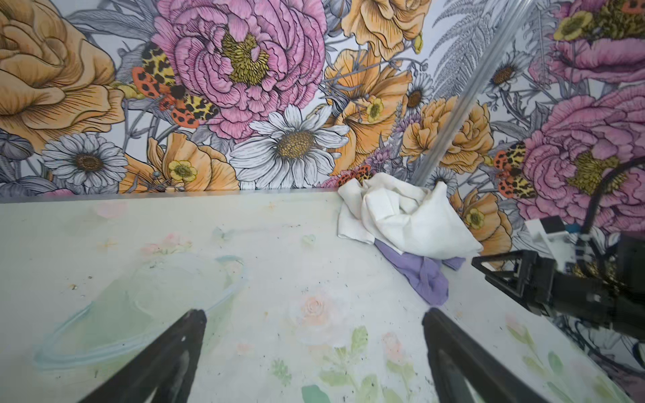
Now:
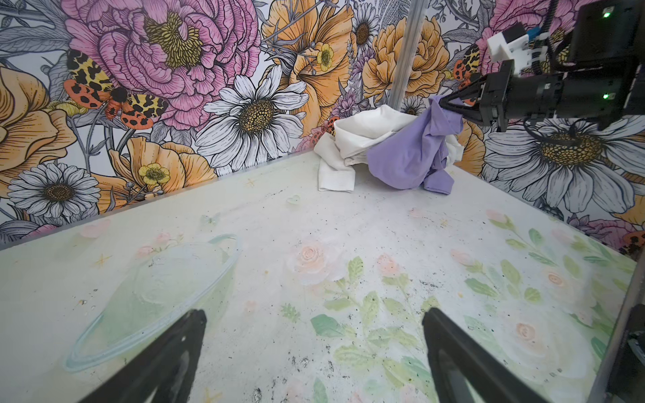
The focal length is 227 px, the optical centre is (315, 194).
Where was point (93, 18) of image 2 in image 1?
[181, 21]
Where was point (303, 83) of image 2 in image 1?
[347, 127]
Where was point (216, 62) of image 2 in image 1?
[274, 88]
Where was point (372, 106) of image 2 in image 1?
[404, 165]
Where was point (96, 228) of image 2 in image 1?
[110, 208]
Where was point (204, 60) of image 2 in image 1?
[265, 83]
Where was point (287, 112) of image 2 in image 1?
[324, 149]
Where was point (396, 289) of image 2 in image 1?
[399, 380]
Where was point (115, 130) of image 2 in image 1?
[162, 121]
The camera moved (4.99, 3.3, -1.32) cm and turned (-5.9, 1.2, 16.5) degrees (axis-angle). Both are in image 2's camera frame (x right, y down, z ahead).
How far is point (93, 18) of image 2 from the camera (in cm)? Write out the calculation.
Same point in image 1: (181, 21)
Lens distortion: small, but non-square pixels can throw off triangulation
Depth ≈ 38.0 cm
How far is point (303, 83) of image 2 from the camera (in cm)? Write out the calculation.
Same point in image 1: (347, 127)
Lens distortion: small, but non-square pixels can throw off triangulation
Depth ≈ 65.4 cm
